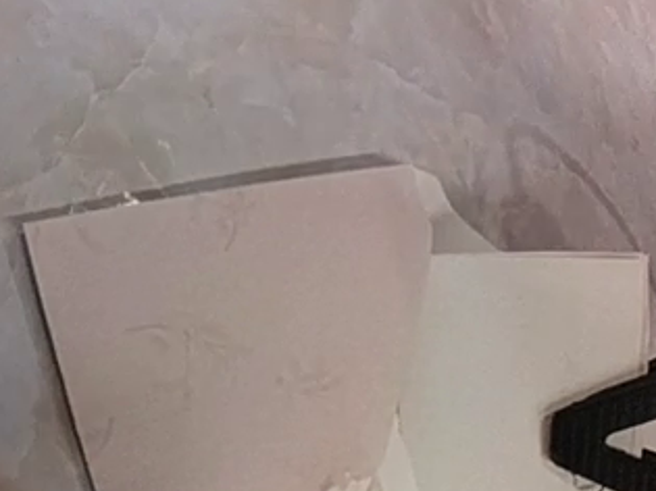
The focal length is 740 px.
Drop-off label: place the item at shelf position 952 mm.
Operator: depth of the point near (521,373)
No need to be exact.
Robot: 19 centimetres.
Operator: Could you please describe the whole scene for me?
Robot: A flat, pinkish-beige rectangular item that looks like paper or card lies on a marbled grey-pink surface, next to a paler cream piece that it partly covers. A black gripper finger reaches in from the lower right edge.
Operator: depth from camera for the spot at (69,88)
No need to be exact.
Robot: 15 centimetres.
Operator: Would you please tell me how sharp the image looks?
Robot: The image is rather soft and slightly blurry, with little fine detail.
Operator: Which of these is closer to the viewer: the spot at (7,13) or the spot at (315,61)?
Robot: The spot at (7,13).
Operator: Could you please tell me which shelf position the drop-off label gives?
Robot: The label gives shelf position 952 mm.
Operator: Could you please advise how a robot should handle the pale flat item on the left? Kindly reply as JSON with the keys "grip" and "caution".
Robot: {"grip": "pinch gently along one edge", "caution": "avoid bending or creasing it"}
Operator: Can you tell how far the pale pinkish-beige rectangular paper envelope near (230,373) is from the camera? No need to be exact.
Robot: 16 centimetres.
